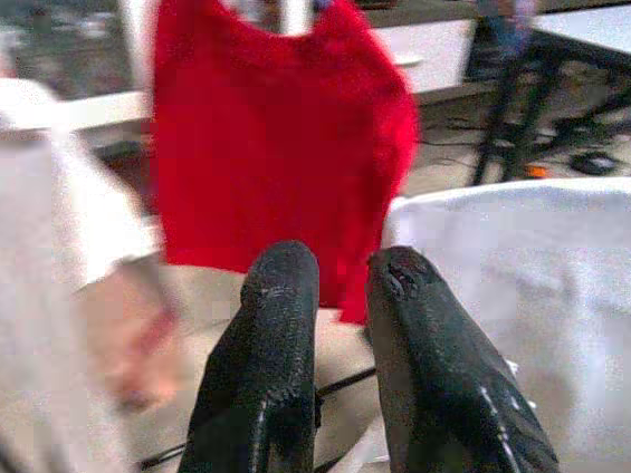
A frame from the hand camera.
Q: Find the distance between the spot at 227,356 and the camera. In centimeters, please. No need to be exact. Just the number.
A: 7
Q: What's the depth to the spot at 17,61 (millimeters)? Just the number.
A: 921
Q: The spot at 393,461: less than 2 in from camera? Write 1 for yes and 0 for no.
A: 0
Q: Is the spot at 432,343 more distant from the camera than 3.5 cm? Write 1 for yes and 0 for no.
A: 1
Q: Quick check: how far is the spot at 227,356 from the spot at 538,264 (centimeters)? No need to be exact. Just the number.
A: 25
